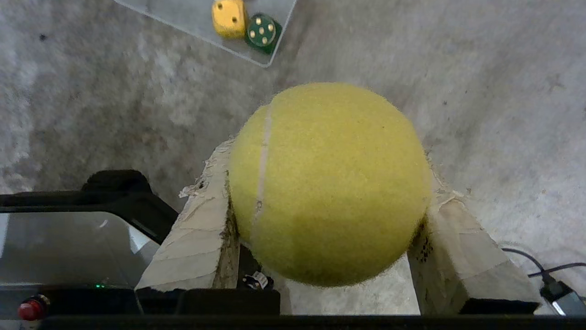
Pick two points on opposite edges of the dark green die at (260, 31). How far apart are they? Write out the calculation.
Real size: about 5.2 cm
Edges: (247, 26), (278, 39)
Size in the image = sqrt((278 - 247)^2 + (39 - 26)^2) = 34 px
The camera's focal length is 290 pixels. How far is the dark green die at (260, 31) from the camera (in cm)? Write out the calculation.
Distance from the camera = focal length * real size / size in the image = 290 * 5.2 / 34 = 44.4 cm
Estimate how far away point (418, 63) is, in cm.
51.6
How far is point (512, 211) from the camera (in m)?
0.564
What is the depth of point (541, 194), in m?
0.558
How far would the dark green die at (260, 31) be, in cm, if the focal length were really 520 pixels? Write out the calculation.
Distance from the camera = focal length * real size / size in the image = 520 * 5.2 / 34 = 79.5 cm
